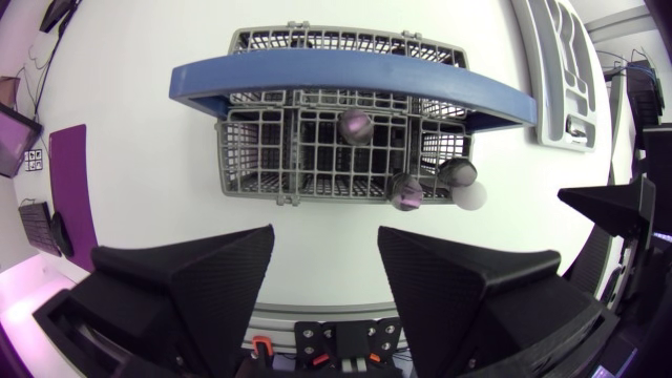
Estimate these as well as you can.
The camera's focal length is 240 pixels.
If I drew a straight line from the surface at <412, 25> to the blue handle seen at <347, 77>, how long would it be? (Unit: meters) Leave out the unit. 0.298
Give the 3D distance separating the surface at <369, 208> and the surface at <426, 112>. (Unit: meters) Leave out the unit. 0.163
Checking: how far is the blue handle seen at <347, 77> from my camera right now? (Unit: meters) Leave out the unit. 0.085
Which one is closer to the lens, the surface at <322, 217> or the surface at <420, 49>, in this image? surface at <420, 49>
